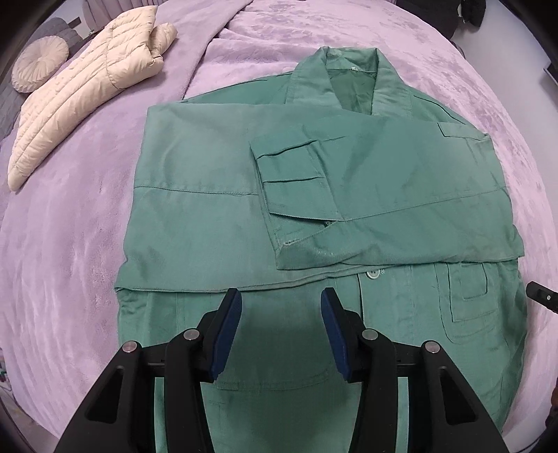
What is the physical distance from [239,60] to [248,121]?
0.165m

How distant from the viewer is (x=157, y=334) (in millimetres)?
149

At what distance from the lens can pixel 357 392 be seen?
0.142m

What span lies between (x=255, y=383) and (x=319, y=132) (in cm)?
24.8

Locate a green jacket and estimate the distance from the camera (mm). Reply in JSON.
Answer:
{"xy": [216, 216], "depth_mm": 184}

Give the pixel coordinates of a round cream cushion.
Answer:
(40, 62)

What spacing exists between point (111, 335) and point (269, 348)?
0.155 metres

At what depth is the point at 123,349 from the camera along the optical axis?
6.0cm

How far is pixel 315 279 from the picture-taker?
17.5 centimetres

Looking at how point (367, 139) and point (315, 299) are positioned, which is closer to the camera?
point (315, 299)

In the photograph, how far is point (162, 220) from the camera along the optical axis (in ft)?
0.582

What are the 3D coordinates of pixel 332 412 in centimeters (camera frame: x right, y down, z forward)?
(4.5, 15.2, 13.7)

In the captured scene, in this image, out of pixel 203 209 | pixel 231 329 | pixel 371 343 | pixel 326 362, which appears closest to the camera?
pixel 371 343

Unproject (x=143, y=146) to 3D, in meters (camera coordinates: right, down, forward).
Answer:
(-0.153, -0.101, 0.188)

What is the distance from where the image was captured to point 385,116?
0.707 feet

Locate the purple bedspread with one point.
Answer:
[70, 251]

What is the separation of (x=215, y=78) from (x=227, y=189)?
0.662ft

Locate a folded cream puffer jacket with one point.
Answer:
(87, 83)

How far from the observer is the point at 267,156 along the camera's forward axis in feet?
0.648

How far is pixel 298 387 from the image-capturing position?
146mm
